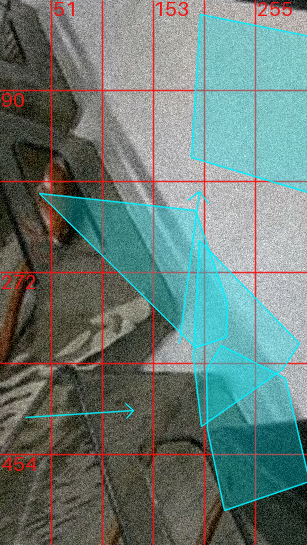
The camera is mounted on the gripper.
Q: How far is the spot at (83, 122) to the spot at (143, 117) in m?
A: 0.067m
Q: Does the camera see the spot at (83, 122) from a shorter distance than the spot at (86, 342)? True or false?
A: False
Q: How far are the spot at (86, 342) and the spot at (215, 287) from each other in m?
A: 0.063m
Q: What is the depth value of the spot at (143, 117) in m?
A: 0.317m
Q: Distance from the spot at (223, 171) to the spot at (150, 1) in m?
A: 0.134m
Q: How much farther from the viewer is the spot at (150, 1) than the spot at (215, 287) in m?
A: 0.069m
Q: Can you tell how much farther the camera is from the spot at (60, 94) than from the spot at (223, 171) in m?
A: 0.108m
